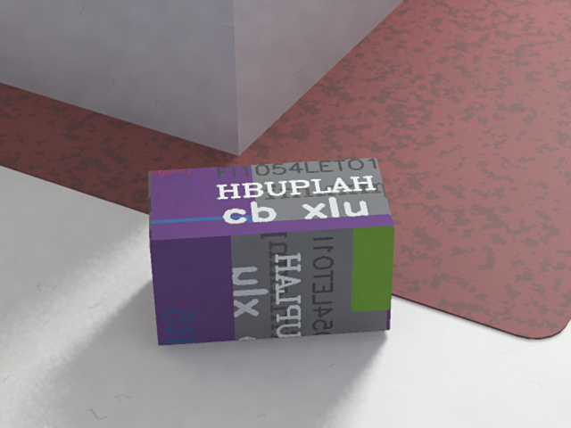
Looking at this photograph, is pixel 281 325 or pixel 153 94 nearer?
pixel 281 325

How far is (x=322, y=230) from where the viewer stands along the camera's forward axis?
0.44 metres

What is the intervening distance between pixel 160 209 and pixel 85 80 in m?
0.15

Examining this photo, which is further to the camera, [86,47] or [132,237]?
[86,47]

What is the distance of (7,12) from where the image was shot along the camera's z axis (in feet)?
1.90

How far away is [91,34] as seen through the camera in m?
0.56

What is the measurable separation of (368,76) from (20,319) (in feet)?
0.69

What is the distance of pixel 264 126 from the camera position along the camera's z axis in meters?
0.57

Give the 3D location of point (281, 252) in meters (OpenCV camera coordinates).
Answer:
(-0.001, 0.013, 0.442)

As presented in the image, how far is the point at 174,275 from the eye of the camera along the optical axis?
44.4 cm

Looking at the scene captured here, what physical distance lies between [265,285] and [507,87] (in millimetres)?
197

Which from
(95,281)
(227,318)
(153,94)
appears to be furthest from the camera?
(153,94)

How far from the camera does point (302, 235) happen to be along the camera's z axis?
1.441 ft

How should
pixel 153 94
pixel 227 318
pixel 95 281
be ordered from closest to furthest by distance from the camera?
pixel 227 318 < pixel 95 281 < pixel 153 94

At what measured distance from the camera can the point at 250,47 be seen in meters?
0.54

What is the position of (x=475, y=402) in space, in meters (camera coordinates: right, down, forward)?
(0.061, 0.061, 0.440)

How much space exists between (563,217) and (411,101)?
10.0cm

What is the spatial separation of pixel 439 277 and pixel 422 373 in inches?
1.98

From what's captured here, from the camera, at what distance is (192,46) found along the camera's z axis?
0.54 meters

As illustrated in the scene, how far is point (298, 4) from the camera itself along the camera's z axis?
565 millimetres

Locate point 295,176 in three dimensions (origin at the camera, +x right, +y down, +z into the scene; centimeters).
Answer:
(0.4, -1.3, 46.4)

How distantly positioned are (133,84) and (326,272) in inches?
6.18
